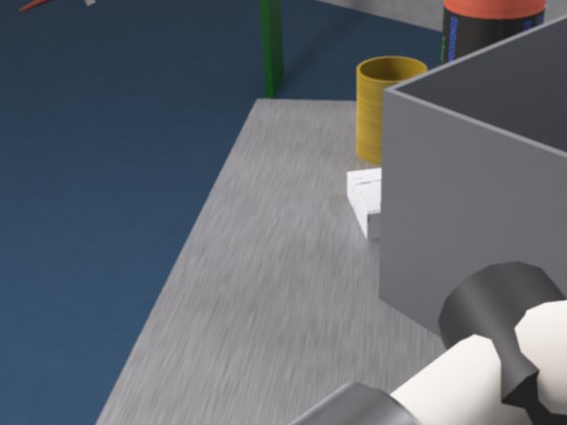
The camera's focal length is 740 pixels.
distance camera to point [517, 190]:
42.0 centimetres
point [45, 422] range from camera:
169.0 centimetres
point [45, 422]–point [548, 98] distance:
144.1 centimetres
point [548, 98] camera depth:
60.6 centimetres
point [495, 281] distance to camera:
31.1 centimetres
